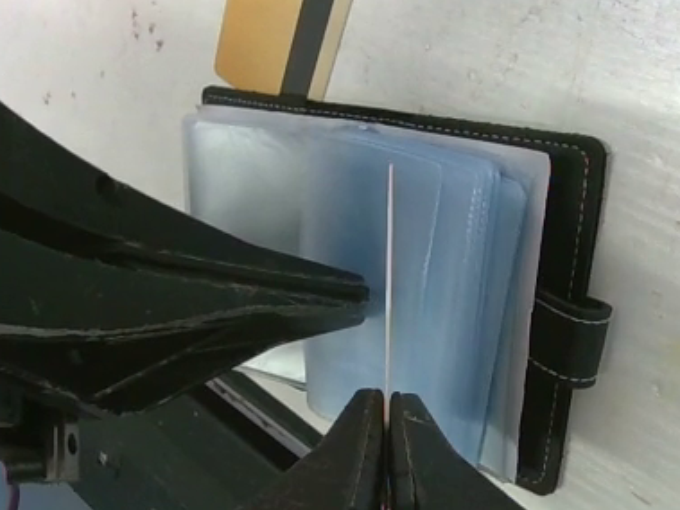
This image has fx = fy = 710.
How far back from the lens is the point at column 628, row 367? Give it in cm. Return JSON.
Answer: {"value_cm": 17.7}
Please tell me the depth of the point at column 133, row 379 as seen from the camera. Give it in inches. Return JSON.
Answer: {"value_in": 7.8}
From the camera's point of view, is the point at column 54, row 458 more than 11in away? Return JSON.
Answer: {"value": false}
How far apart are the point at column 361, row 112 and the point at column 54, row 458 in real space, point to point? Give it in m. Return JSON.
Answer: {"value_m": 0.133}
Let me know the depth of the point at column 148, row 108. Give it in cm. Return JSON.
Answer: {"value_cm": 30.3}
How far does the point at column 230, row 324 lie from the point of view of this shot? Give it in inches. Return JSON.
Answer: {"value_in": 7.6}
